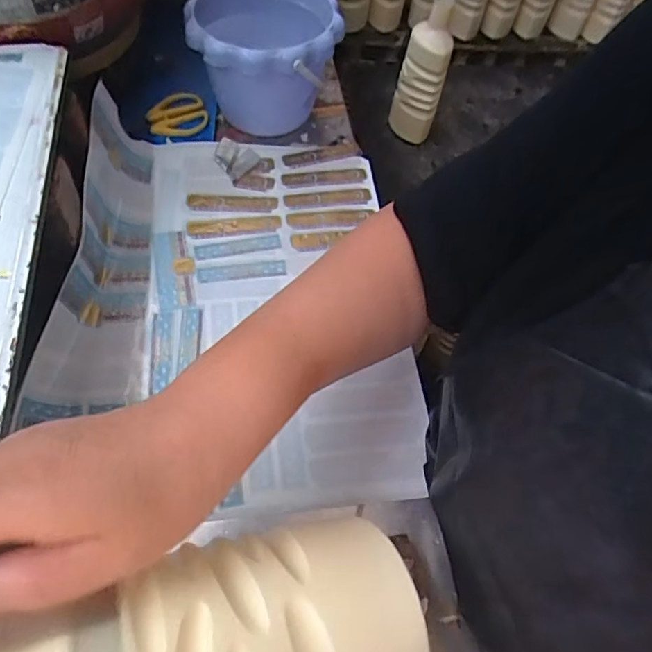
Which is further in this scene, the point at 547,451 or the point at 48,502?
the point at 547,451

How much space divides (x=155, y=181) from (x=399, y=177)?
0.566 m

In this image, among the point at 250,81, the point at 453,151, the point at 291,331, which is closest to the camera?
the point at 291,331

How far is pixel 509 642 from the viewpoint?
0.877 ft

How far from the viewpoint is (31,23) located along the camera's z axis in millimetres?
446

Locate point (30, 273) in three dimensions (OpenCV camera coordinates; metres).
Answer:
(-0.190, -0.033, 0.345)

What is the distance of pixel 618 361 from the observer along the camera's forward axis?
0.731 feet

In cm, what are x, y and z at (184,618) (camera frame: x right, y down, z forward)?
(-6.0, 12.5, 22.2)

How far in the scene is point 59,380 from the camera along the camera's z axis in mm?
432

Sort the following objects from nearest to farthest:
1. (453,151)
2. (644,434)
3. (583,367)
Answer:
(644,434), (583,367), (453,151)

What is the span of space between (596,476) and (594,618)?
0.201 feet

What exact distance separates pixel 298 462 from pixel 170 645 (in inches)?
8.17

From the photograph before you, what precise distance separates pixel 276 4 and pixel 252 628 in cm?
62.4

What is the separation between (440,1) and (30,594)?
97.6 centimetres

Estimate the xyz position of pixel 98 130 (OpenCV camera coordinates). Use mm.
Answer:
(-212, -182, 506)

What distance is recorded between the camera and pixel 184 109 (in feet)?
2.014

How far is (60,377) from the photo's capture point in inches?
17.05

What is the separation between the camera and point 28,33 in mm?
450

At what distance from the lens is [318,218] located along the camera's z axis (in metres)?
0.561

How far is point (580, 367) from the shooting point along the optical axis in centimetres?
23.7

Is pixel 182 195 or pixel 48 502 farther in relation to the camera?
pixel 182 195

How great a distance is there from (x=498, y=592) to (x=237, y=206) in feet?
1.413

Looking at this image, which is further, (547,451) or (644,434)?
(547,451)
